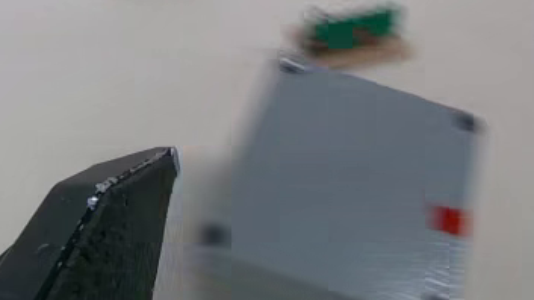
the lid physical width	2.7 inches
